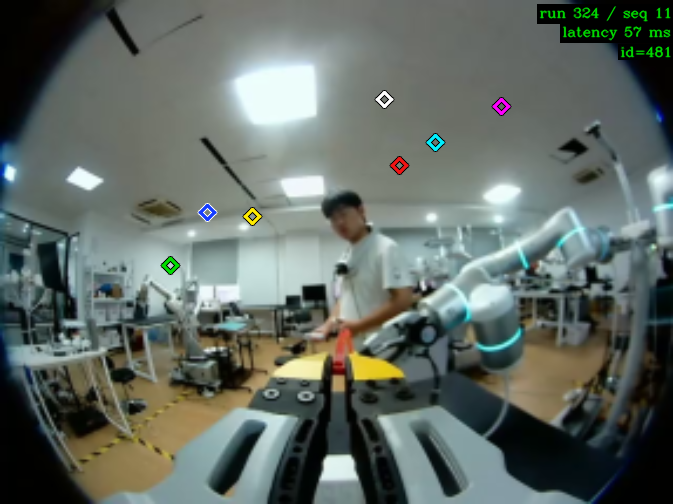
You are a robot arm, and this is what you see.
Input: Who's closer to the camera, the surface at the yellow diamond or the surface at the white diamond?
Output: The surface at the white diamond.
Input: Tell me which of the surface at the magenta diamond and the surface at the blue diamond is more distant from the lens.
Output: The surface at the blue diamond.
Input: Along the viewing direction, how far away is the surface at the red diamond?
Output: 8.8 ft.
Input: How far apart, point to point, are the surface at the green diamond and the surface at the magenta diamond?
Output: 21.9 ft.
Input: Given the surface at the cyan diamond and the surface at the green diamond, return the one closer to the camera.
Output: The surface at the cyan diamond.
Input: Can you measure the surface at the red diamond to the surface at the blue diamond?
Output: 11.1 ft.
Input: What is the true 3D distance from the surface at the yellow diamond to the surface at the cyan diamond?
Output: 10.8 ft.
